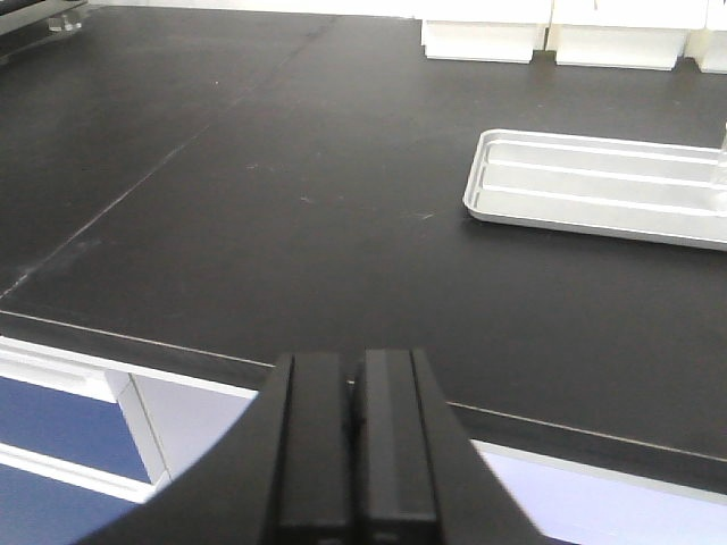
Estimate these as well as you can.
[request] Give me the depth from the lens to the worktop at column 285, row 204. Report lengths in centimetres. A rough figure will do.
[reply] Roughly 43 centimeters
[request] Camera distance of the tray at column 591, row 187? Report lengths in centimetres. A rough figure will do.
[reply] Roughly 43 centimeters
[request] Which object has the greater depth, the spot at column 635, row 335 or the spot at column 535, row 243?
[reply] The spot at column 535, row 243
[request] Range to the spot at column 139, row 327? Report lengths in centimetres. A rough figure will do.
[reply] Roughly 33 centimeters
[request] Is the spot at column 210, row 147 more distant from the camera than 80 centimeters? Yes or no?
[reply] No
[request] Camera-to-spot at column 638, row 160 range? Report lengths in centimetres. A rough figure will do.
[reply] Roughly 46 centimeters
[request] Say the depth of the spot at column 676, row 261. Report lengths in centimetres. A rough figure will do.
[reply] Roughly 36 centimeters
